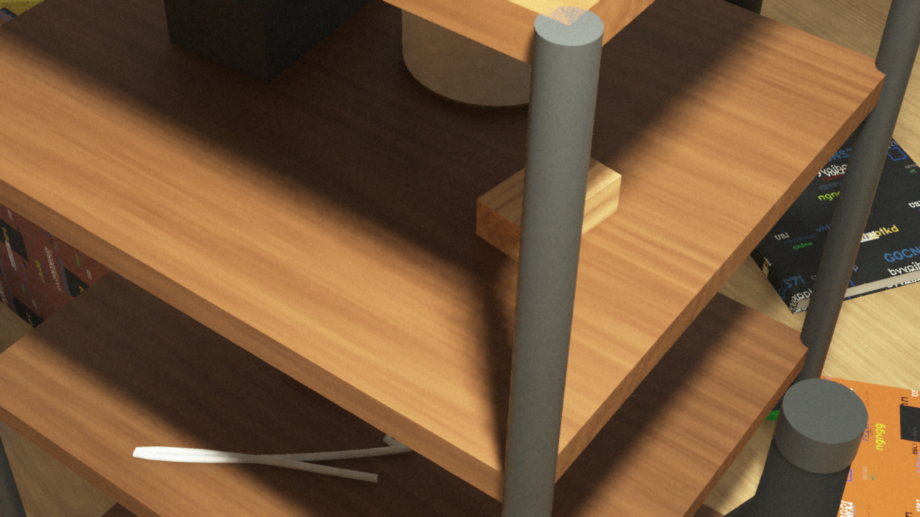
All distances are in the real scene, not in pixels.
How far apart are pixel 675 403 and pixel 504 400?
234mm

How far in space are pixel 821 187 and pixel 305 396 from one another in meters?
0.516

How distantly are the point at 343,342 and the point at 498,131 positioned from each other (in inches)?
4.86

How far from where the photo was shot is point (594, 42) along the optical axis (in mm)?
299

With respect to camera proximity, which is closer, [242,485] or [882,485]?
[242,485]

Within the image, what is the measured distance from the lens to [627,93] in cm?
55.8

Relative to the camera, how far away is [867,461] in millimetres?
836

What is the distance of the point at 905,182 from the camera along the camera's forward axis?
3.388ft

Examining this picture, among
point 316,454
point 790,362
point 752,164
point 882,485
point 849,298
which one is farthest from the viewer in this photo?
point 849,298

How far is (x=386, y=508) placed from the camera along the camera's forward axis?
24.03 inches

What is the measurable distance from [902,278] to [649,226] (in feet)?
1.730

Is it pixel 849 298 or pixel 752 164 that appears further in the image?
pixel 849 298

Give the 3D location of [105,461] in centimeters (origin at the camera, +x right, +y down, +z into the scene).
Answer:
(-15.9, 9.1, 62.6)

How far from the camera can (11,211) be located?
0.844 m

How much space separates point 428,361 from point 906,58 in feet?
0.813

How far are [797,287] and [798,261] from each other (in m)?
0.026

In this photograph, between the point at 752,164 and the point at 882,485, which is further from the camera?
the point at 882,485

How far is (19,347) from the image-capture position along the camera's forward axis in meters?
0.674

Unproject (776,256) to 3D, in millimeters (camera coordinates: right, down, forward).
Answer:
(220, -1, 972)

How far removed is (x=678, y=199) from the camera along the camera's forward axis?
0.512m

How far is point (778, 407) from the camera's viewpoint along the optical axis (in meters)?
0.880

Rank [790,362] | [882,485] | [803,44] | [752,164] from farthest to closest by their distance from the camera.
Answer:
[882,485], [790,362], [803,44], [752,164]

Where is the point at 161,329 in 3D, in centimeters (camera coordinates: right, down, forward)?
(-14.6, 3.5, 68.5)
